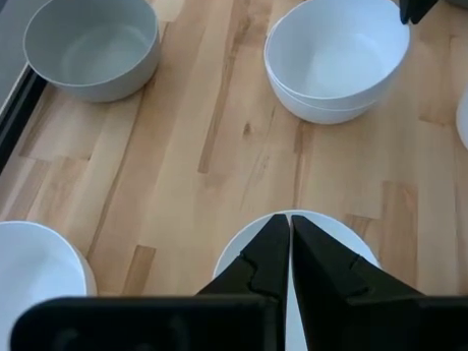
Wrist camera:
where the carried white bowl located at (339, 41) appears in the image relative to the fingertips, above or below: above
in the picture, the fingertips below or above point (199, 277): above
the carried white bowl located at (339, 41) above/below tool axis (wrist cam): up by 69 mm
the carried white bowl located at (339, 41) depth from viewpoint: 430 mm
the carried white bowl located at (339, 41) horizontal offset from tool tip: right by 93 mm
